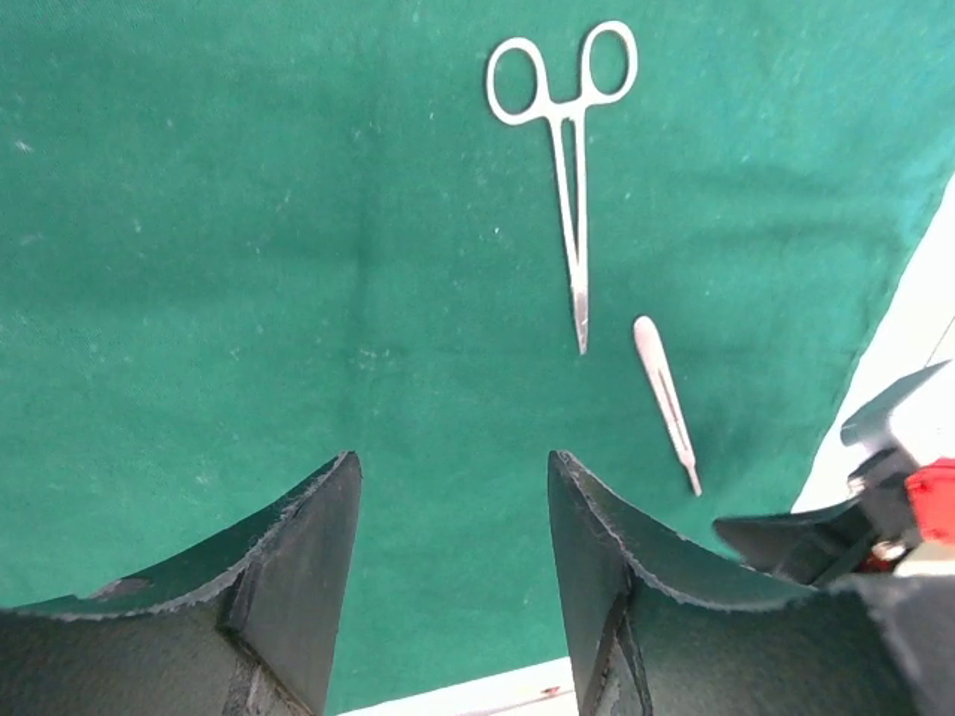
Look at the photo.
How much lateral travel brings the tool tip in line with the thin silver instrument at (648, 342)? Use a full sentence.
Answer:
The sideways correction needed to align the end effector with the thin silver instrument at (648, 342) is 8.4 cm to the right.
How much further along its pointing direction must the tool tip go to reach the level of the thin silver instrument at (648, 342)? Use a full sentence.
Answer:
The gripper's remaining advance to be level with the thin silver instrument at (648, 342) is 10.7 cm.
